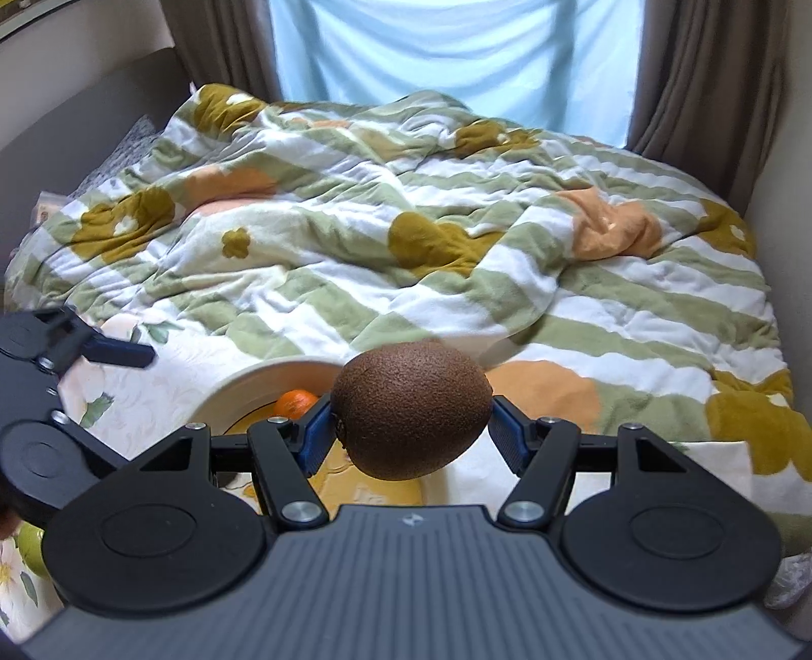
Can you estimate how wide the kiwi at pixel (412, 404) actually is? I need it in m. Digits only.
0.05
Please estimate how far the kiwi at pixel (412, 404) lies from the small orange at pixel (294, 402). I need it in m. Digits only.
0.14
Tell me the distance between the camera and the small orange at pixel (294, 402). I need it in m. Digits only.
0.23
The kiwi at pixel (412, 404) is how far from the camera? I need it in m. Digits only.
0.11
